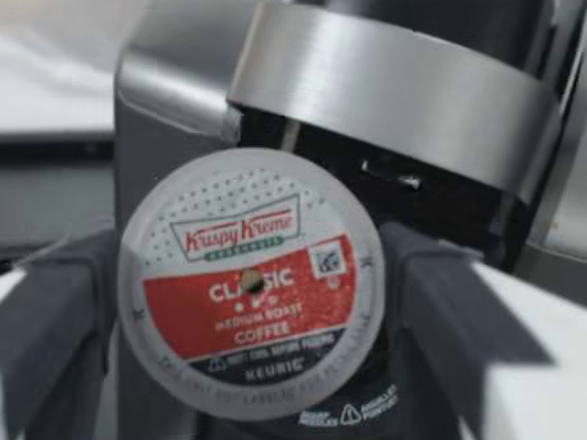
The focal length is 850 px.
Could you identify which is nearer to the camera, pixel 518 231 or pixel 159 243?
pixel 159 243

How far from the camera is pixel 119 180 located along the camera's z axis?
1.213 ft

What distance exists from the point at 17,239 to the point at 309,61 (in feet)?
1.58

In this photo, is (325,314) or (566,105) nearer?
(325,314)

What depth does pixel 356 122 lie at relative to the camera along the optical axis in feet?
0.77

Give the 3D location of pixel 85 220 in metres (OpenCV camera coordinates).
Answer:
(-0.174, 0.000, 0.704)

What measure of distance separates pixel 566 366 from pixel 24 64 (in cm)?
89.7

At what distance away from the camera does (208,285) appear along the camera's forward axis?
0.393ft

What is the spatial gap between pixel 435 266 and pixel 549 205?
22.4 cm

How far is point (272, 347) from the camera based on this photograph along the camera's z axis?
120mm

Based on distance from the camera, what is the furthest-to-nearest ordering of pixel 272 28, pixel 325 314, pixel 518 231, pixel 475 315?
pixel 518 231 > pixel 272 28 > pixel 325 314 > pixel 475 315

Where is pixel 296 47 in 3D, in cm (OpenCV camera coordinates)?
(0.1, -4.9, 24.4)

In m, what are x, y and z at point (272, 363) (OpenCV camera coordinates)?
(-0.003, 0.020, 0.120)

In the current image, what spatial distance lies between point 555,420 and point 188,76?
0.958 feet

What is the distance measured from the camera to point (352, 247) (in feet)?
0.39

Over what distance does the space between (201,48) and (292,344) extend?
24.9cm

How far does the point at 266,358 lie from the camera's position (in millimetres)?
120

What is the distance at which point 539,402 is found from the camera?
0.07 m

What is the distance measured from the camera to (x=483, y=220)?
0.29 meters

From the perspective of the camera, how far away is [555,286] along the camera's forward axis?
324 millimetres

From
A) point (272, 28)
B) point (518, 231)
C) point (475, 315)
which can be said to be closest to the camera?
point (475, 315)

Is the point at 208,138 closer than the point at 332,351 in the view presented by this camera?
No
